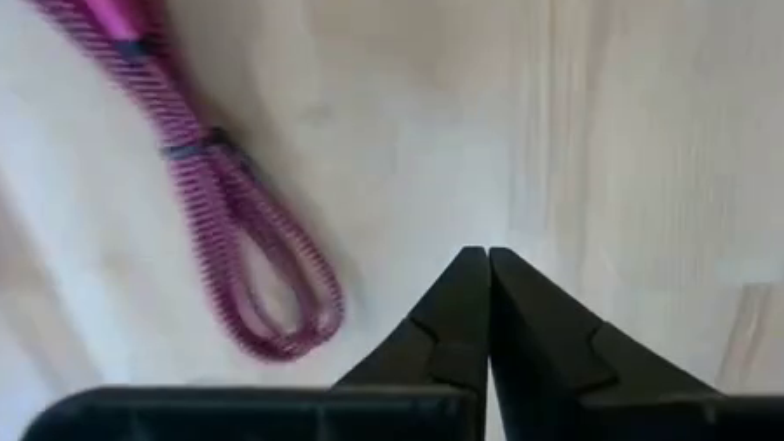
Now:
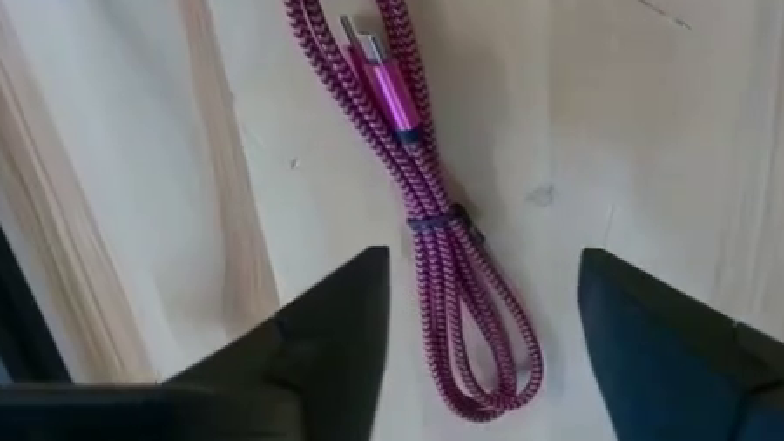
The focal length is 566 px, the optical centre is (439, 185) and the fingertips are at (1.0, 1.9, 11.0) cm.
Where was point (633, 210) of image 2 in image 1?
[415, 127]
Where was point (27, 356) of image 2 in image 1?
out of view
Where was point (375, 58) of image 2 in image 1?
out of view
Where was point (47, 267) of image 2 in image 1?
out of view
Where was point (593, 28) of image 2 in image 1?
out of view
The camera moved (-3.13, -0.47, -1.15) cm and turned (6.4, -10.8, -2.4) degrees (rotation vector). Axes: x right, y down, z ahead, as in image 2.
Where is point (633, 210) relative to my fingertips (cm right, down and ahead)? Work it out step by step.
Match in image 1: (415, 127)
Lens distortion: small
Without the rotation = (415, 127) rotated by (-6.4, 10.8, 2.4) degrees = (523, 192)
Shift in x = 523 − 633 = -110 px
Pixels from centre = 523 − 439 = 84 px
Depth = (focal length × move right − pixels from centre × move ahead) / shift = (566 × (-3.13) − 84 × (-1.15)) / (-110) = (-1771.58 − (-96.6)) / (-110) = -1674.98 / (-110) = 15.2 cm
Right of the camera = (x − centre x) × depth / focal length = (633 − 439) × 15.2 / 566 = 5.2 cm
Down from the camera = (y − centre y) × depth / focal length = (210 − 185) × 15.2 / 566 = 0.7 cm
Offset = (right, down, depth) − fingertips = (5.2, 0.7, 15.2) − (1.0, 1.9, 11.0) = (4.2, -1.2, 4.2) cm
Would closing now pinch that exact spot? no
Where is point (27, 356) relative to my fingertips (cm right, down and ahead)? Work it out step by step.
Match in image 1: out of view, so can't triangulate
Estimated depth ≈ 19.3 cm
Right of the camera ≈ -14.3 cm
Down from the camera ≈ 5.9 cm
Offset = (right, down, depth) − fingertips = (-14.3, 5.9, 19.3) − (1.0, 1.9, 11.0) = (-15.3, 4.0, 8.3) cm
Would closing now pinch that exact spot? no
